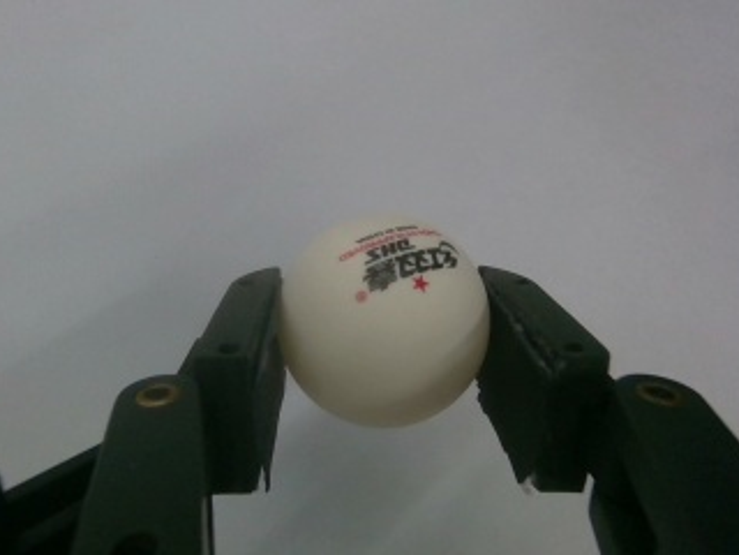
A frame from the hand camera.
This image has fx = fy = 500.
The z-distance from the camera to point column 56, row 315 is 6 inches.
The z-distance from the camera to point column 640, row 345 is 7 inches.
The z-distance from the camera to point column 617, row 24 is 11 inches.
